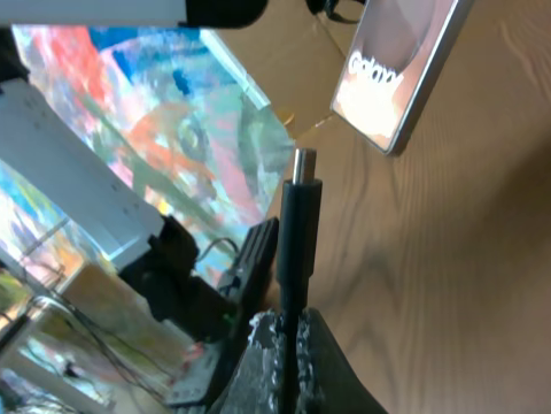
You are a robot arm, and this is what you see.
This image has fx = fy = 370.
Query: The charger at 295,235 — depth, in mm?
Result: roughly 89 mm
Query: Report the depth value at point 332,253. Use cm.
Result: roughly 46.5 cm
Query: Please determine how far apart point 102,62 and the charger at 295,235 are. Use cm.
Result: roughly 103.1 cm
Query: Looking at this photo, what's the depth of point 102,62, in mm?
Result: roughly 942 mm
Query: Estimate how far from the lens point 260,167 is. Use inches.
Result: roughly 40.2 in
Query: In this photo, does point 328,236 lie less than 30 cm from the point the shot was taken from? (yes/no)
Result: no
